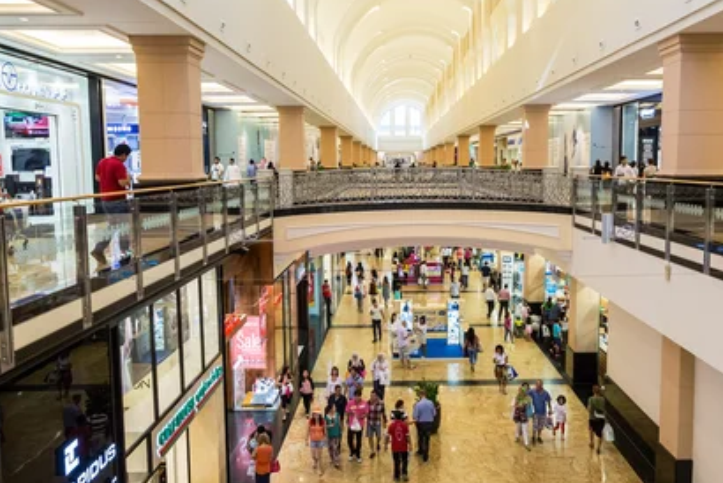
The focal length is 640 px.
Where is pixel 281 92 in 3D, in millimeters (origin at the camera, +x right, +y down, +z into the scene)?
(-2136, -4018, 17478)

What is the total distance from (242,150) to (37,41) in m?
15.8

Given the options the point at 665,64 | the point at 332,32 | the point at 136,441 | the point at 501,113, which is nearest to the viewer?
the point at 136,441

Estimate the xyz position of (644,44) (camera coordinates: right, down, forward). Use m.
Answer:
(4.85, -3.37, 10.66)

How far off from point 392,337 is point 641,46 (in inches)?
463

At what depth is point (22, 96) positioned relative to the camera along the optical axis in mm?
11345

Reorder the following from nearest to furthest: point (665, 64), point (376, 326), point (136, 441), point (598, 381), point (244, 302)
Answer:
point (136, 441) < point (665, 64) < point (244, 302) < point (598, 381) < point (376, 326)

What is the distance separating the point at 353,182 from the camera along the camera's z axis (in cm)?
1635

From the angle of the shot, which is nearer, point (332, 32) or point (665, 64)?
point (665, 64)

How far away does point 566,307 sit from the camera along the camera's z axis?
18.9m

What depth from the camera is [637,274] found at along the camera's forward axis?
9.41 m

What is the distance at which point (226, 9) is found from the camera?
36.9 ft

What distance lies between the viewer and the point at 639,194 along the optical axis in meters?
9.31

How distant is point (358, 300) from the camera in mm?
26083

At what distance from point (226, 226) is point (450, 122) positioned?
37.6 metres

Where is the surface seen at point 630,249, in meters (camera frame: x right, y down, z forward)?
(4.20, 0.12, 9.76)

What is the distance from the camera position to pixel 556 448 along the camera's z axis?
13.0 meters

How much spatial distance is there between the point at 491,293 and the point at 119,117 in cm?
1459

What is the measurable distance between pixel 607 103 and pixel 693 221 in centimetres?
1622

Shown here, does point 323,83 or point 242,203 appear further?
point 323,83

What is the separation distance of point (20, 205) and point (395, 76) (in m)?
63.6

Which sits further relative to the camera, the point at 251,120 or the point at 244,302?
the point at 251,120

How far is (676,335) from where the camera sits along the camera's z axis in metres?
7.93
